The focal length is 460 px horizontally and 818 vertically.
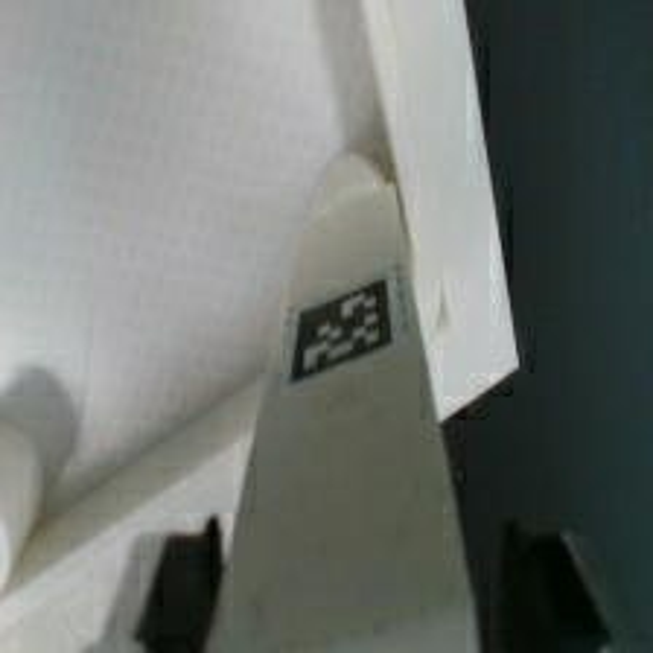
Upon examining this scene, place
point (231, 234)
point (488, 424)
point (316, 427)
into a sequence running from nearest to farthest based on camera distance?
point (316, 427) → point (231, 234) → point (488, 424)

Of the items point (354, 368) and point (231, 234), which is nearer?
point (354, 368)

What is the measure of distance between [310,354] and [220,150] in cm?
9.6

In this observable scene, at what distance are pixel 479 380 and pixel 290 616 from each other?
0.13 metres

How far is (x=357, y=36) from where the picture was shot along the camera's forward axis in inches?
6.49

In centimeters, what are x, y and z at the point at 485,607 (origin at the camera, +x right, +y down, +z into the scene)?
(7.8, 8.1, 23.3)

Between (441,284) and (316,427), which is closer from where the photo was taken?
(316,427)

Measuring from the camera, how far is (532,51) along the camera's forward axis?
17.1cm

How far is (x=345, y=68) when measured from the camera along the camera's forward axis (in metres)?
0.17

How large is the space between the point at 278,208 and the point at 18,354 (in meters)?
0.11

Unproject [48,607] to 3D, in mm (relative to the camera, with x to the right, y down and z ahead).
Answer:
(-116, 66, 189)

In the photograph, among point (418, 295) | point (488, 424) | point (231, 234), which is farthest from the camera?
point (488, 424)

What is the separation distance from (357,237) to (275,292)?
0.07 metres

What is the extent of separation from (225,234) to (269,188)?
0.02m

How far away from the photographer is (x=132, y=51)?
0.16 m

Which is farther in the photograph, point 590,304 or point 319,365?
point 590,304

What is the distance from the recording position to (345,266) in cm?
11.7

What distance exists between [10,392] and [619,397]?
0.26m

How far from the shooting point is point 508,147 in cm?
17.9

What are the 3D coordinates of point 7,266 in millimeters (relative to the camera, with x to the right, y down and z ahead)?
(-127, -12, 181)

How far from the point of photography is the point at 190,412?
19.9 centimetres

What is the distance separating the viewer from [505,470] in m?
0.21

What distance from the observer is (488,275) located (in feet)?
0.53
